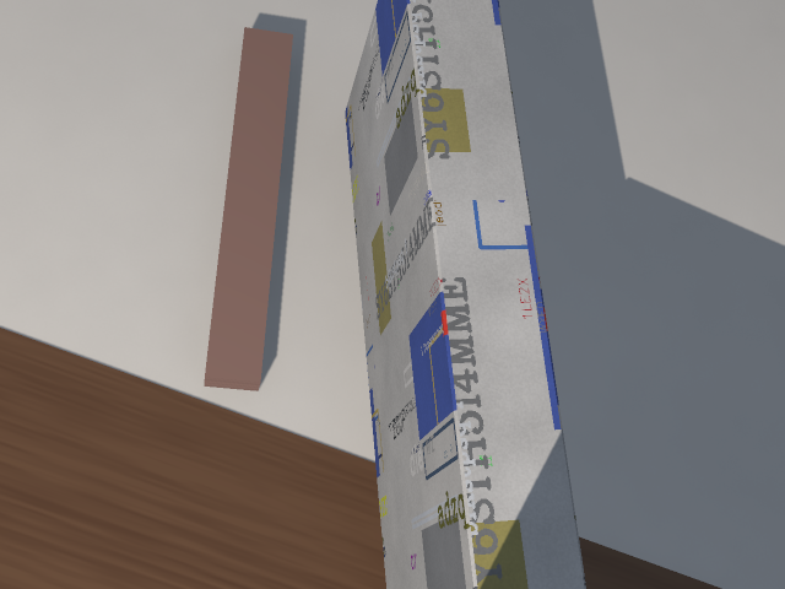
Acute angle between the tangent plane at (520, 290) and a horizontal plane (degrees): 0 degrees
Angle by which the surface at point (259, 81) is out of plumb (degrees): 90 degrees
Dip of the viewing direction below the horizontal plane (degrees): 68 degrees
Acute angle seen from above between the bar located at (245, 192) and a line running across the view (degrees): 87 degrees
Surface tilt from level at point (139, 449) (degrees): 0 degrees
